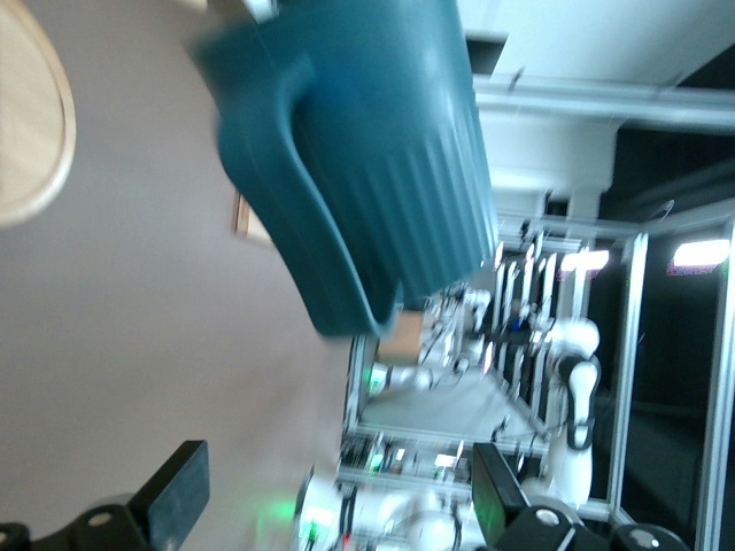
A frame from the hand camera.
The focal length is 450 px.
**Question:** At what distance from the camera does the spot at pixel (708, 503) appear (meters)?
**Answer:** ~1.264 meters.

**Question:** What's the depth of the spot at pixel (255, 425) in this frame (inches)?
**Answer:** ~30.9 inches.

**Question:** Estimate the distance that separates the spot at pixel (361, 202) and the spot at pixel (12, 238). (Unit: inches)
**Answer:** ~10.3 inches.

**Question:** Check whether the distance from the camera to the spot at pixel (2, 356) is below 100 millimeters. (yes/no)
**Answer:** No.

